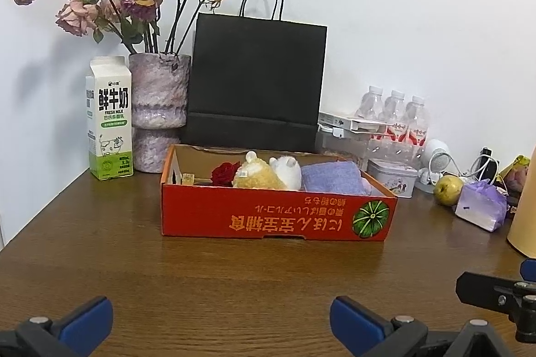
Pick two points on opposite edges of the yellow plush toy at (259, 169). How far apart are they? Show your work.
True size: about 4.2 cm
Endpoints: (258, 189), (260, 158)
Size in the image = sqrt((260 - 258)^2 + (189 - 158)^2) = 31 px
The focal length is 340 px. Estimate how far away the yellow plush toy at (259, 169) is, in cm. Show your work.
Distance = focal length * true size / size in the image = 340 * 4.2 / 31 = 46.1 cm
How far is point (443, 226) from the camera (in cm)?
54.3
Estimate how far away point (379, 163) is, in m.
0.670
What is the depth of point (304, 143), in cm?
65.4
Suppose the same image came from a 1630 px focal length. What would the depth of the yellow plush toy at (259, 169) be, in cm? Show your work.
Distance = focal length * true size / size in the image = 1630 * 4.2 / 31 = 220.8 cm
